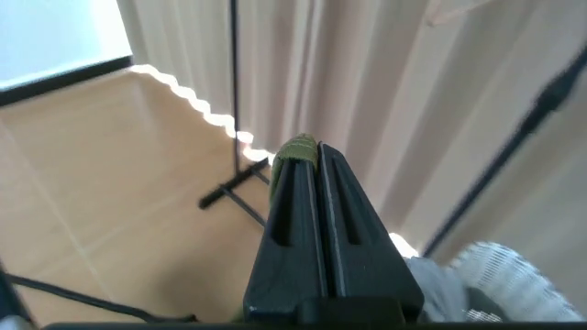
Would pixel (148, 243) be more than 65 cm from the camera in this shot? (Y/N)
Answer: Y
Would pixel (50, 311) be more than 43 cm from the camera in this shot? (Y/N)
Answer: Y
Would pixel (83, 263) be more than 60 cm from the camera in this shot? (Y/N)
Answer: Y
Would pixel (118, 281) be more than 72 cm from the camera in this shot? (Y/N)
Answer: Y
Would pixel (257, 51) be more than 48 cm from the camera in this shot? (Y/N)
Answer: Y
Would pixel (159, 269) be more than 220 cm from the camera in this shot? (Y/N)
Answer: N
